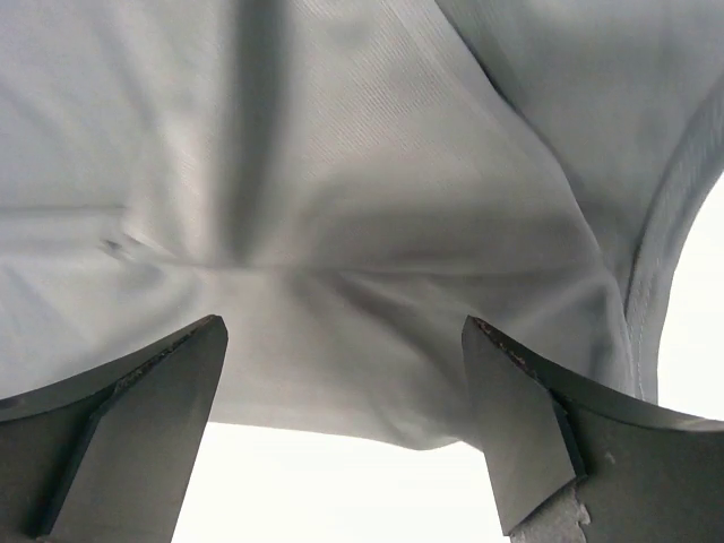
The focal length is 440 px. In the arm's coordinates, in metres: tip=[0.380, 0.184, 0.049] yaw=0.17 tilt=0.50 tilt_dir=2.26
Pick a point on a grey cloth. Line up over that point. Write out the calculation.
Grey cloth: pixel (312, 172)
Going straight down, the gripper lands at: (369, 282)
Error right in the image ≈ -0.022 m
Error up in the image ≈ 0.043 m
Image right, in the arm's axes = (cos(yaw), sin(yaw)) = (cos(0.17), sin(0.17)) = (0.986, 0.169)
Image up, in the arm's axes = (-sin(yaw), cos(yaw)) = (-0.169, 0.986)
Move = error right × image right + error up × image up = -0.022 × (0.986, 0.169) + 0.043 × (-0.169, 0.986) = (-0.029, 0.039) m
New position = tip + move = (0.380, 0.184) + (-0.029, 0.039) = (0.351, 0.223) m
Distance to move = √((-0.029)² + 0.039²) = 0.049 m
Already lined up (within 0.02 m)? 0.049 ≥ 0.02, so no
